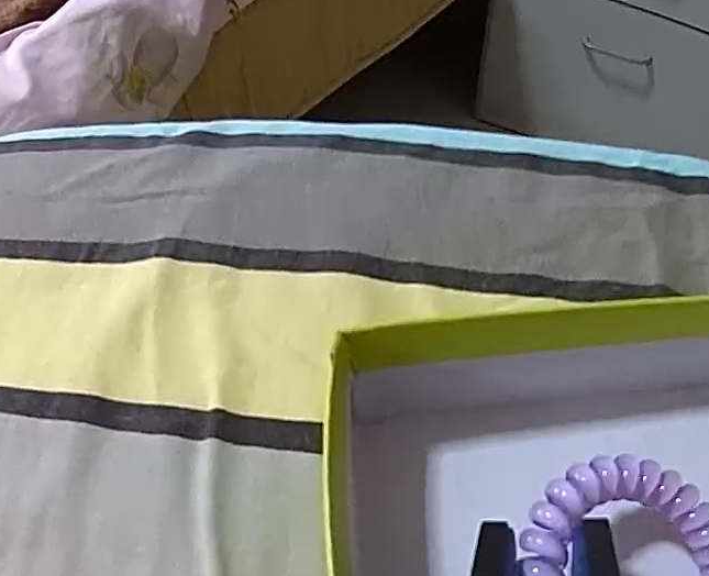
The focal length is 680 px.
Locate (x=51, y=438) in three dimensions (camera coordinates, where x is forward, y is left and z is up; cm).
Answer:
(15.6, 7.8, -3.4)

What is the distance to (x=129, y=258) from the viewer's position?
0.191 metres

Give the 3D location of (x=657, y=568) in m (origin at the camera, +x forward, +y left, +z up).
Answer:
(0.121, -0.061, -0.058)

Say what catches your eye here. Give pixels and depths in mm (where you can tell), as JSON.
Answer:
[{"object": "striped counter", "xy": [53, 383], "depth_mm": 166}, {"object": "purple spiral hair tie", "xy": [637, 566]}, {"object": "green-rimmed tray", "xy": [660, 310], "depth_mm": 131}]

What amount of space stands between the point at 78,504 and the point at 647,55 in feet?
2.882

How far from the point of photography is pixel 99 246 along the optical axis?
19.6cm

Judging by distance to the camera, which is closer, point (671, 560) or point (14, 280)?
point (671, 560)

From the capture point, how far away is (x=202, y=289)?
182 mm

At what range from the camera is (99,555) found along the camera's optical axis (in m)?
0.136

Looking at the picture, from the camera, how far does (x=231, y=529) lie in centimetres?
13.8

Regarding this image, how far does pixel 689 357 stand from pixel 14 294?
0.187m

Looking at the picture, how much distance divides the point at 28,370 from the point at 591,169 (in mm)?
179

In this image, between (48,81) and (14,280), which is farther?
(48,81)

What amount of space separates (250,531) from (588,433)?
79 mm

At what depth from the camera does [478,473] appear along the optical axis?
0.140 m

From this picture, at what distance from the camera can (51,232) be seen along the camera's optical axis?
0.203 m

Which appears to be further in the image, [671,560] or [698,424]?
[698,424]

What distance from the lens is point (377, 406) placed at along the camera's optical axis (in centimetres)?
14.3
